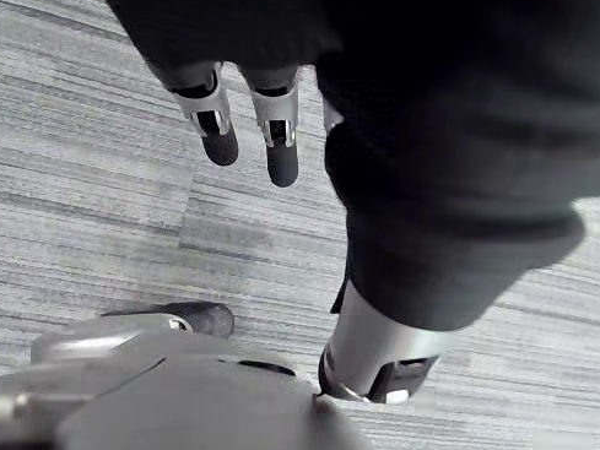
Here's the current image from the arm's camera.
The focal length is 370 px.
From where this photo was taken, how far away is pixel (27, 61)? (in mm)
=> approx. 519 millimetres
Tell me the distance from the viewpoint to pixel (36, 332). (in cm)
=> approx. 49.4 centimetres
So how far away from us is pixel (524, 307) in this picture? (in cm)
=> approx. 63.8 centimetres
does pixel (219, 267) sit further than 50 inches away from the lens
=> no
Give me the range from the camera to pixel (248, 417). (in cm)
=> approx. 10.9 centimetres
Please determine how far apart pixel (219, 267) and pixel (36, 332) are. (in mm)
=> approx. 231 millimetres
